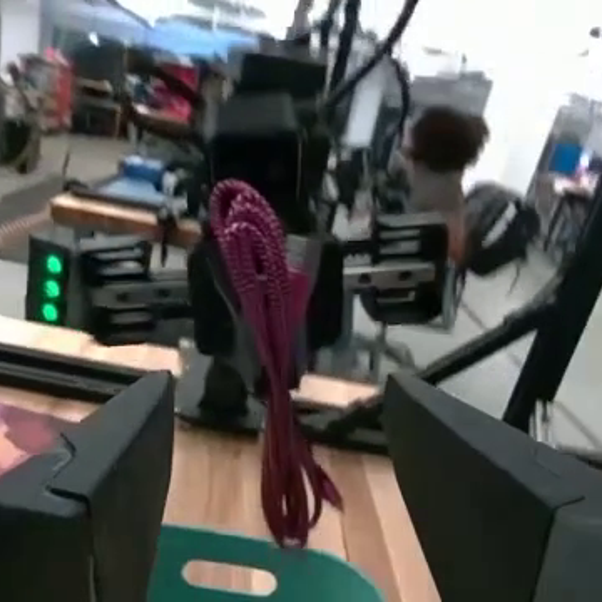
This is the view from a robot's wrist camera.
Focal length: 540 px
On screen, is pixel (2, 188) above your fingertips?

yes

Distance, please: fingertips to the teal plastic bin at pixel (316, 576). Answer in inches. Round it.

11

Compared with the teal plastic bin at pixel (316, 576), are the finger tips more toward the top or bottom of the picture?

top

